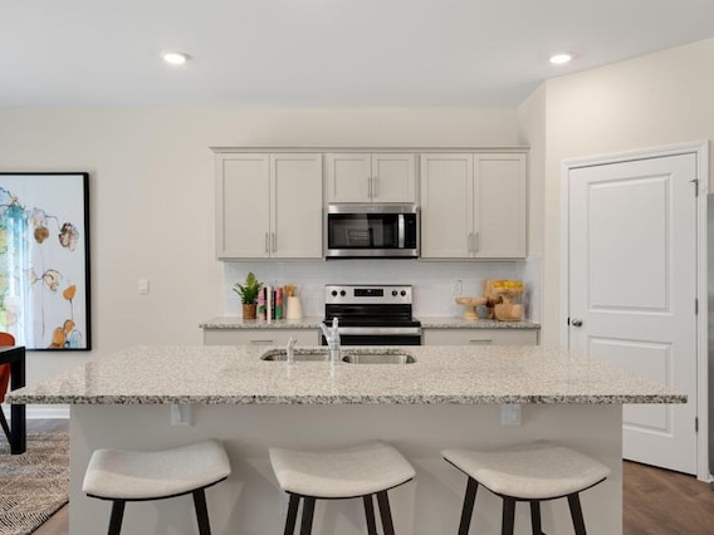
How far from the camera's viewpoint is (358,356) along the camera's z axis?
2518 mm

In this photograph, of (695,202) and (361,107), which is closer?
(695,202)

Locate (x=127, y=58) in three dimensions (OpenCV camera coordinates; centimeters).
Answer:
(-149, -136, 330)

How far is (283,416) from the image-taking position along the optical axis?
1974 millimetres

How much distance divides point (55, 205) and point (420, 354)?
11.5ft

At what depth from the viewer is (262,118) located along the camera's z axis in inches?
171

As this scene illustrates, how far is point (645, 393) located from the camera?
66.5 inches

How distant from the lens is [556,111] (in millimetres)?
3705

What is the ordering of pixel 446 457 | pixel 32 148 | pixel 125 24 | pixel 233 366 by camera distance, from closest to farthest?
pixel 446 457
pixel 233 366
pixel 125 24
pixel 32 148

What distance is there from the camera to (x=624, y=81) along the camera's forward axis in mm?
3414

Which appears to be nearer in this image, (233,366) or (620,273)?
(233,366)

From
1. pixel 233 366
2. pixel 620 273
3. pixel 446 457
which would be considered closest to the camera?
pixel 446 457

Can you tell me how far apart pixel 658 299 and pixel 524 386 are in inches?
79.9

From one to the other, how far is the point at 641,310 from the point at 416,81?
7.22ft

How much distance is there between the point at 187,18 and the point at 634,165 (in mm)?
2877

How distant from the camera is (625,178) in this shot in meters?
3.41

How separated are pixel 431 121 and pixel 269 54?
163 cm

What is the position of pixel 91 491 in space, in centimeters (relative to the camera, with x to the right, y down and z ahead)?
(-79, 67, 151)

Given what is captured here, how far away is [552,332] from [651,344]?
25.3 inches

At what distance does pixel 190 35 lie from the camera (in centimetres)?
300

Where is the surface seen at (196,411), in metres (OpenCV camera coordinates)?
(-0.62, 0.56, 1.97)

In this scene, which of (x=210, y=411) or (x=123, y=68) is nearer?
(x=210, y=411)

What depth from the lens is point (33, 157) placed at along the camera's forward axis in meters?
4.29
